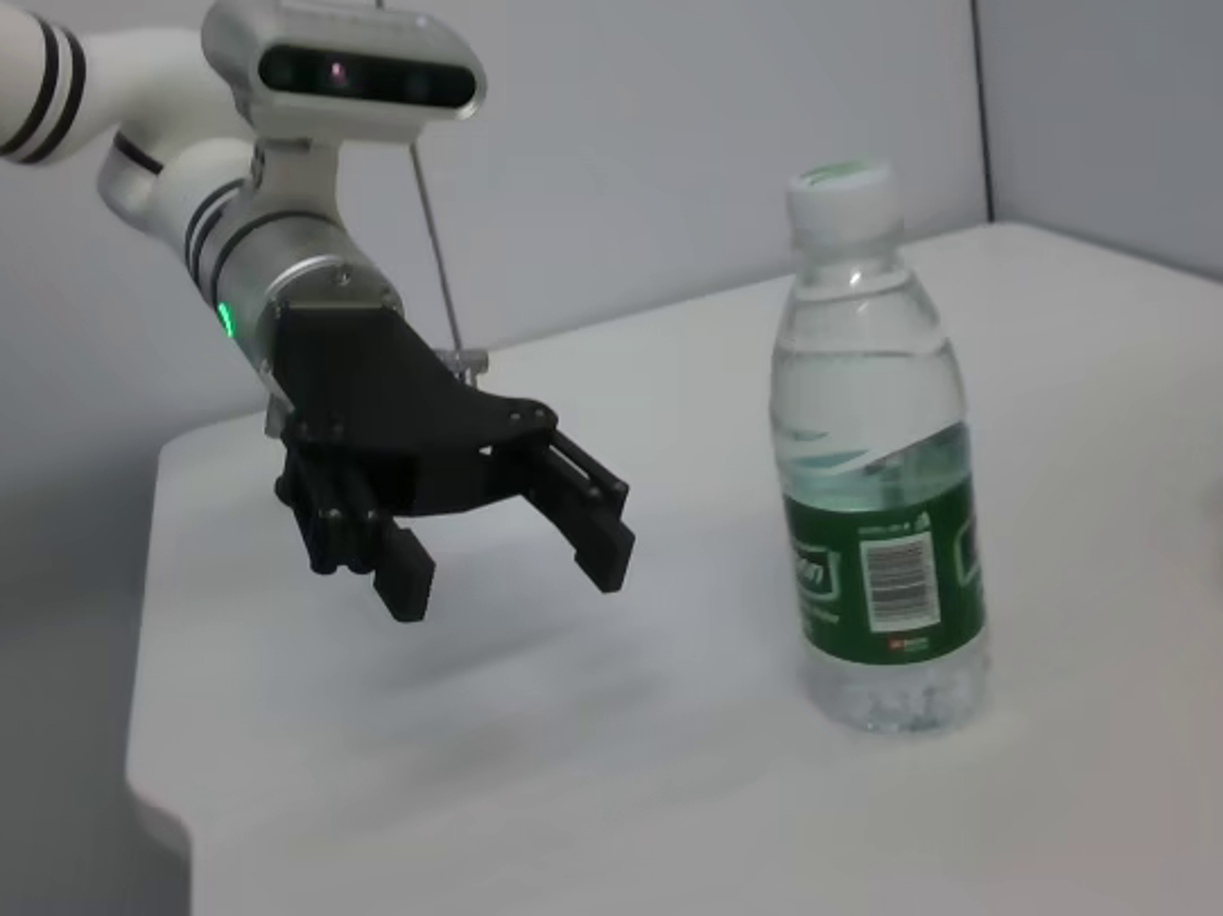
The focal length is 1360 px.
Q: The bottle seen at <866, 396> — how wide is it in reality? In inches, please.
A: 2.2 in
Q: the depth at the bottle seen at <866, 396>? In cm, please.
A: 40.3 cm
